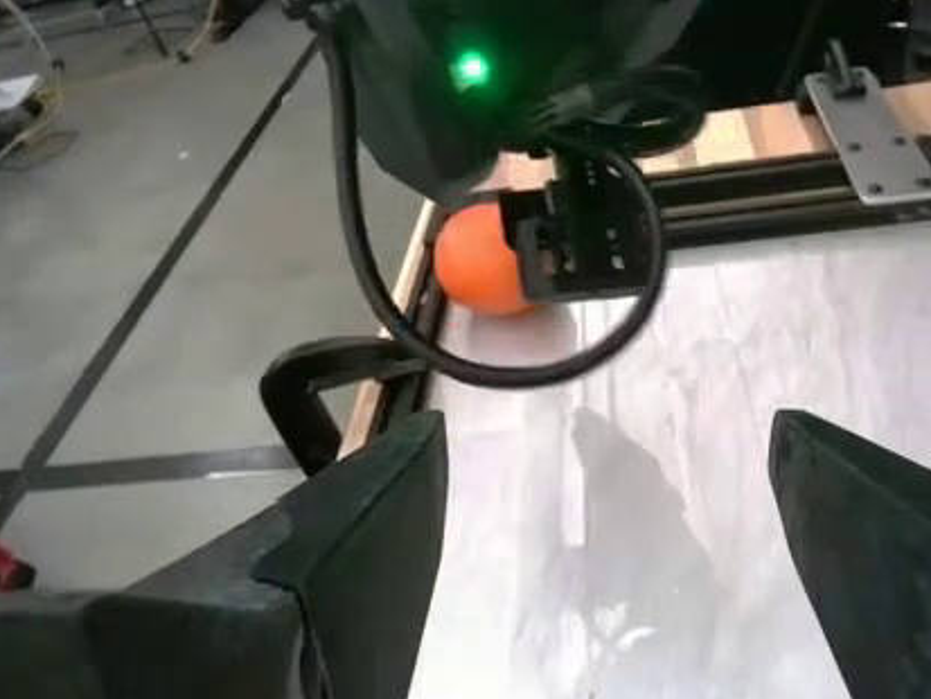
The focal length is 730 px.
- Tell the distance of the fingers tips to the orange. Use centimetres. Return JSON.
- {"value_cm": 33.8}
